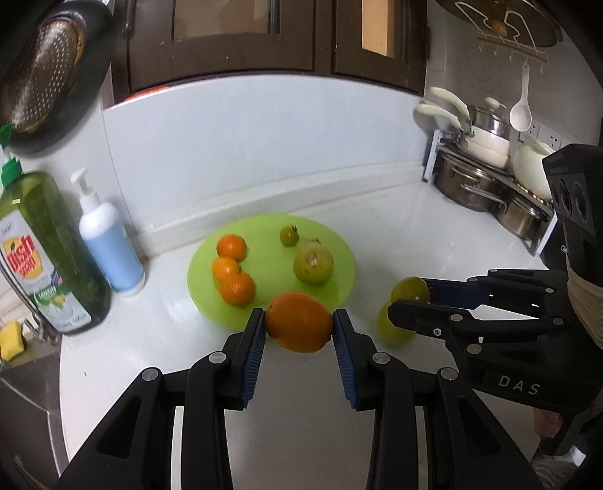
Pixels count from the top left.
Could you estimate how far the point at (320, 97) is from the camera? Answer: 12.9 in
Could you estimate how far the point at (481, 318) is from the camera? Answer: 9.5 in
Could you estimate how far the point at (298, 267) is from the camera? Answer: 10.6 in
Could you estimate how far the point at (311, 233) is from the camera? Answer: 13.9 in
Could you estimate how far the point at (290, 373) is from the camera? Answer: 8.1 in
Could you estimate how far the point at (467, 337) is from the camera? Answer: 3.2 in
